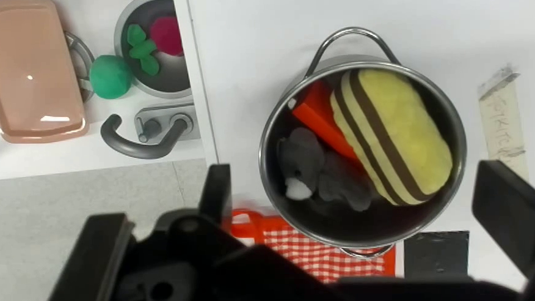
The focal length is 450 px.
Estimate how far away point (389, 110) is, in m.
0.254
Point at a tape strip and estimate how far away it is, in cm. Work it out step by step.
Pixel: (503, 123)
Endpoints: (482, 126), (521, 122)
Apparent size = √((521 − 482)² + (126 − 122)²) = 39 px
Actual size ≈ 2.6 cm
Distance = focal length × actual size ÷ apparent size = 450 × 2.6 ÷ 39 = 30.0 cm
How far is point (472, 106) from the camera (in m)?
0.310
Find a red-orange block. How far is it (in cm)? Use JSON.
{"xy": [327, 120], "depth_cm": 28.9}
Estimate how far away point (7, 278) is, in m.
1.423
